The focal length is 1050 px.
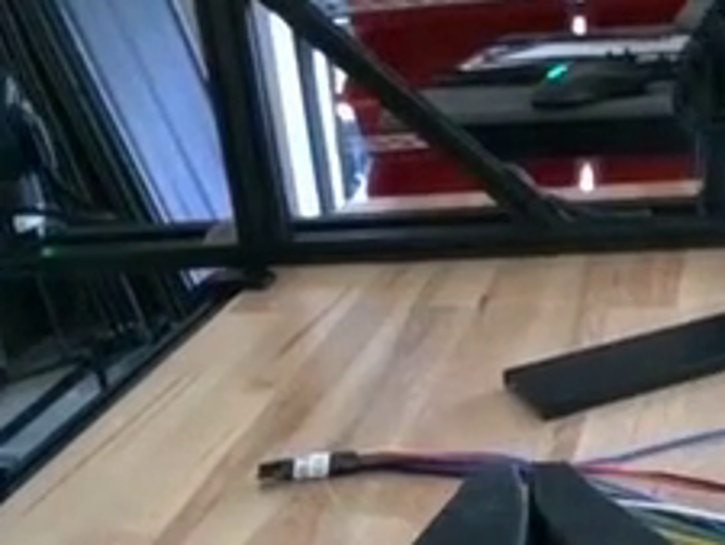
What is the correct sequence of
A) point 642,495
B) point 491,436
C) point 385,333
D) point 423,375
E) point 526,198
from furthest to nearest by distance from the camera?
point 526,198, point 385,333, point 423,375, point 491,436, point 642,495

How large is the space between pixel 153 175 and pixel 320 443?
200.4 cm

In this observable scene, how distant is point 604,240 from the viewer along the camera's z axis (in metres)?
0.74

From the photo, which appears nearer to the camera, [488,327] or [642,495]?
[642,495]

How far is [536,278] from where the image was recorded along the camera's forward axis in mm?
707

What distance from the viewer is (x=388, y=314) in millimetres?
689

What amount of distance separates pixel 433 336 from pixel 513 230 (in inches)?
6.35

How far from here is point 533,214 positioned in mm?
764

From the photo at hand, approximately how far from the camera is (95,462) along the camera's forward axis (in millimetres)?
545

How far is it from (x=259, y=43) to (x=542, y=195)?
0.23 meters

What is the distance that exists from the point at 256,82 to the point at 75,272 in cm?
23.8

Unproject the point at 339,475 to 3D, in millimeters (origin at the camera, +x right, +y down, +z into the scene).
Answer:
(-10, 96, 491)

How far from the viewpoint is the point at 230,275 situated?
82.3 centimetres

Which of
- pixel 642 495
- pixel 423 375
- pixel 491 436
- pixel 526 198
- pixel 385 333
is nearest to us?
pixel 642 495

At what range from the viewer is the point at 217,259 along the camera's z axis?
83.2 centimetres

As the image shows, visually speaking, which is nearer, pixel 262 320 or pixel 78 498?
pixel 78 498

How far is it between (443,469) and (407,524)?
45 mm

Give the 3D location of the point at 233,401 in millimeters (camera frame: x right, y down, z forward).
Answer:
(-71, 73, 590)

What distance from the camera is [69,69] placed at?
2.27 meters

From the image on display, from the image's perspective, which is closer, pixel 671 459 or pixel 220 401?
pixel 671 459

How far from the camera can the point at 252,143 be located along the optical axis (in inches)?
30.34

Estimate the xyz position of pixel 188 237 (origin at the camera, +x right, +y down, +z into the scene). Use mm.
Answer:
(-139, -27, 865)

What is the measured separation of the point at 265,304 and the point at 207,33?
18.9 cm
